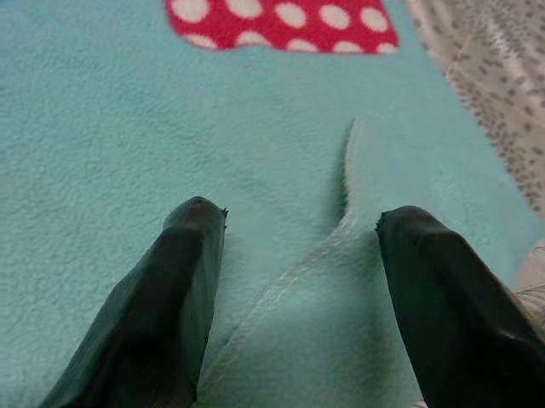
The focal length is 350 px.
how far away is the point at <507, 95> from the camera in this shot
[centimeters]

20.9

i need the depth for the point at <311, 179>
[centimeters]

12.4

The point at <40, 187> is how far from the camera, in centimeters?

9.9

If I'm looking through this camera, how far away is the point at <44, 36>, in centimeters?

12.3

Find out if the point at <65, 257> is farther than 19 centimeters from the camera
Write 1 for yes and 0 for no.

0

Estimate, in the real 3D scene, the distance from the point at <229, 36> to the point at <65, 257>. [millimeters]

112

